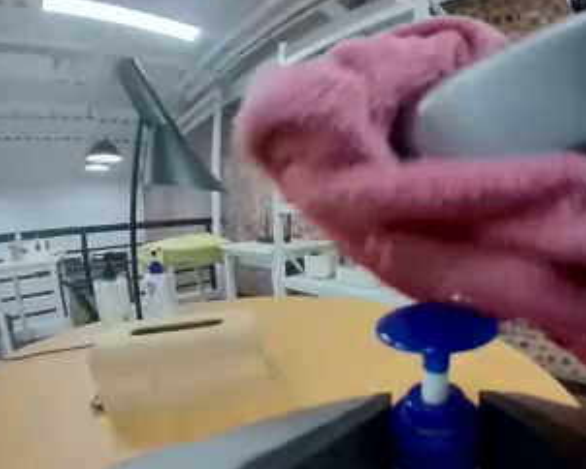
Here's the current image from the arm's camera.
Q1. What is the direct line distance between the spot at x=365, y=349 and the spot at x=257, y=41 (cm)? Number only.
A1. 292

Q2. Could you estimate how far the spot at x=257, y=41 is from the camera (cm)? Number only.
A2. 259

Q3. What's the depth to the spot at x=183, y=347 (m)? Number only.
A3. 0.38

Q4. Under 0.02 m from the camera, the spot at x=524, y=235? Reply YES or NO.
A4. NO

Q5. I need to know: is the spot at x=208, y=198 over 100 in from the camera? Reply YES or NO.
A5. YES

